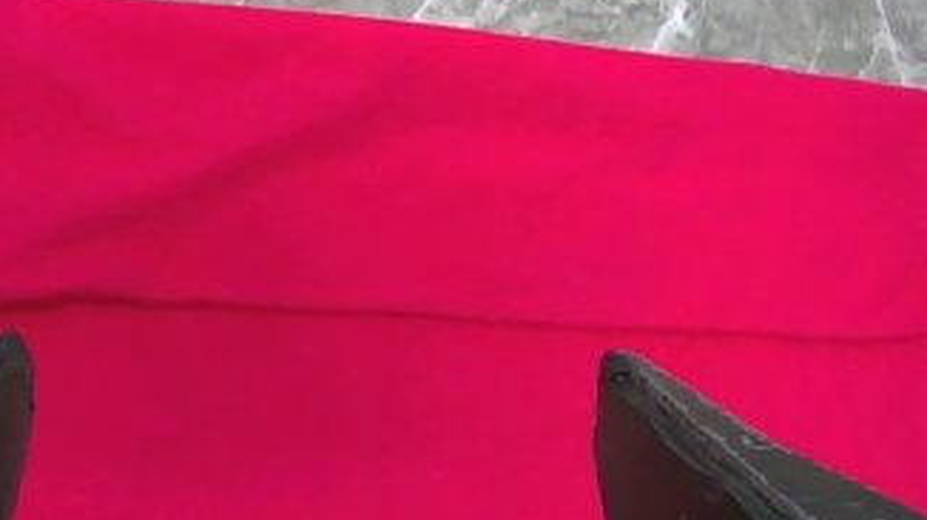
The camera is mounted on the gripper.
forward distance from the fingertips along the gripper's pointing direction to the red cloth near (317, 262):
15 cm
